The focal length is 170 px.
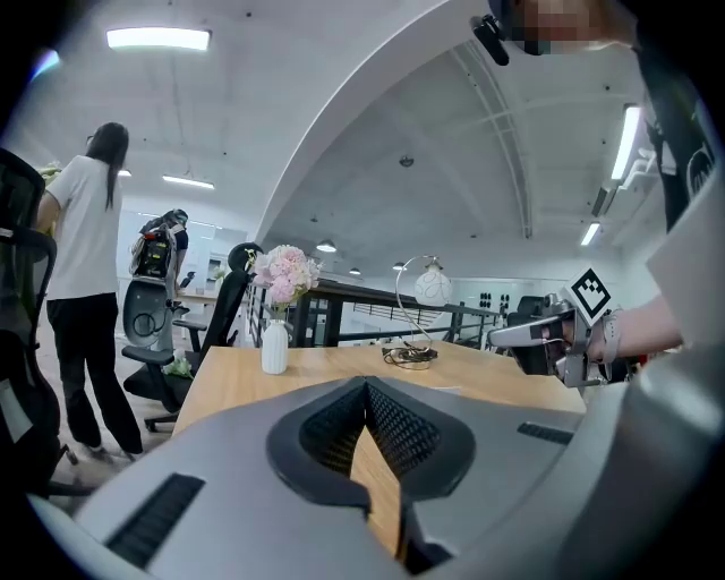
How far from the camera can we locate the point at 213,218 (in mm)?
3358

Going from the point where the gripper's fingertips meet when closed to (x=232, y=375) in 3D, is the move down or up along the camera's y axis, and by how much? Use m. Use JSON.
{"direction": "down", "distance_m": 0.136}

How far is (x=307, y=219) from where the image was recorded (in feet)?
15.058

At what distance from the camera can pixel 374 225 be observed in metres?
4.747

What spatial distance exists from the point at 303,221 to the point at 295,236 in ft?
3.391

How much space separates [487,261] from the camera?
16.534 ft

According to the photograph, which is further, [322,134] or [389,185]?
[389,185]

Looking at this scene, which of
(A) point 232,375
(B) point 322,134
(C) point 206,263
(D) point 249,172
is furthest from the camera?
(C) point 206,263

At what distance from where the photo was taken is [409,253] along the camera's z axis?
6.041m

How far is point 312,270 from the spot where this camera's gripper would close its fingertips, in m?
0.298

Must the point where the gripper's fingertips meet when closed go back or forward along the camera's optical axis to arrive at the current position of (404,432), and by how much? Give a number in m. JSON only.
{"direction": "back", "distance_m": 0.046}

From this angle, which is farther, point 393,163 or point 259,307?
point 393,163

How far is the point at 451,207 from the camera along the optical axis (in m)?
3.472

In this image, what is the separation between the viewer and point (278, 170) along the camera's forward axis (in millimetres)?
2974

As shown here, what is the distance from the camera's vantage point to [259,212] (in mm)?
4258

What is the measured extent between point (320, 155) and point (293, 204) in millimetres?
3145

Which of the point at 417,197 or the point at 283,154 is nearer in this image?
the point at 283,154

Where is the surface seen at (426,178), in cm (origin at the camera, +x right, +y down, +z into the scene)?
(123.0, -213.3, 278.0)

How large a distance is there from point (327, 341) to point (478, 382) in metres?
0.592

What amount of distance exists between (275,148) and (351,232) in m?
3.219

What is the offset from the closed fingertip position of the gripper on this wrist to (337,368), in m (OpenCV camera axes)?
(-0.078, 0.171, 0.358)

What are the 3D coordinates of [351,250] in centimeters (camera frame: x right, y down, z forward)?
(-34.4, -145.4, 606.5)

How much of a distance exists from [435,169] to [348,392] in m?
3.554

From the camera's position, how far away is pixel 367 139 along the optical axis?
7.038 ft

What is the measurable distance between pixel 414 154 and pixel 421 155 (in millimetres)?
135

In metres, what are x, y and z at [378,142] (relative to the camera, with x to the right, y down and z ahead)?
(0.275, -2.325, 2.166)

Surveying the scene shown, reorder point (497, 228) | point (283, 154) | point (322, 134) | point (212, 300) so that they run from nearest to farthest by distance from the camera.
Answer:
point (322, 134) → point (212, 300) → point (283, 154) → point (497, 228)
